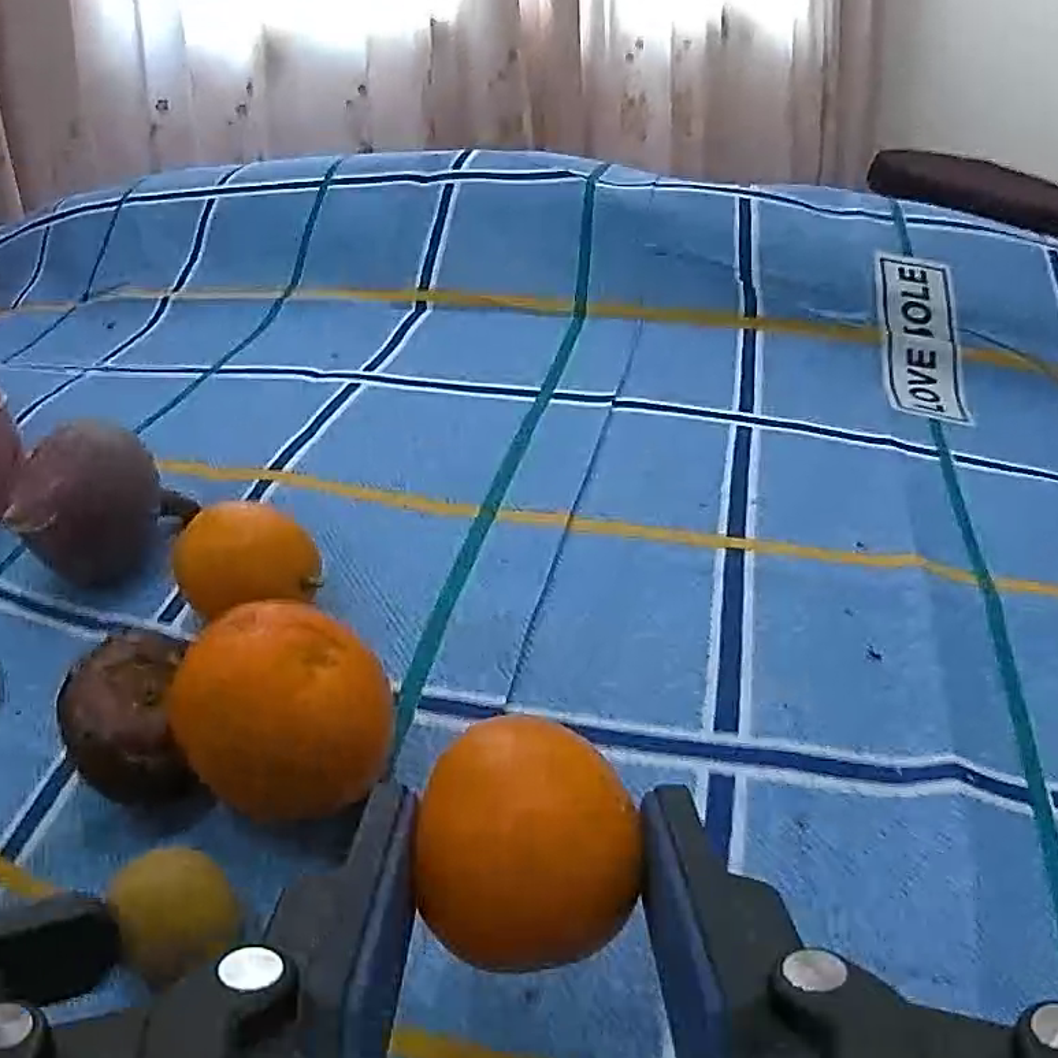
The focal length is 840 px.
How much jaw opening does the orange seen at (524, 820) require? Round it.
Answer:
3 centimetres
What's the distance from my viewpoint to the dark wrinkled fruit seen at (114, 727)? Round it.
Answer:
16 centimetres
